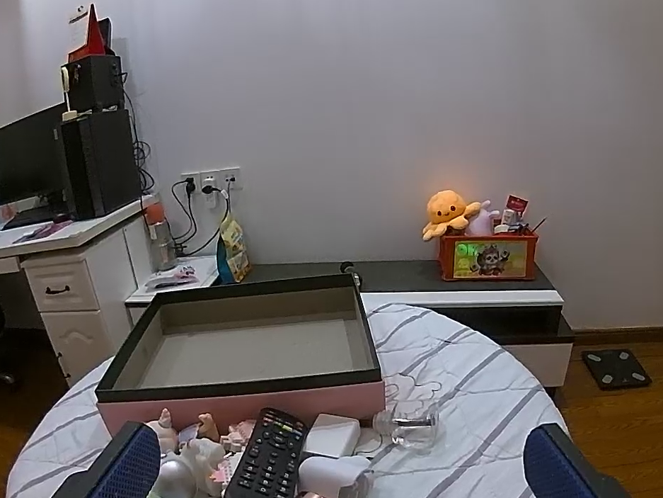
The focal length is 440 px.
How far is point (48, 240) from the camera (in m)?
1.169
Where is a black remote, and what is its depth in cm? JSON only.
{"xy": [262, 487], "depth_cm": 27.1}
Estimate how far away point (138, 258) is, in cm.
149.8
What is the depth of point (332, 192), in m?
1.566
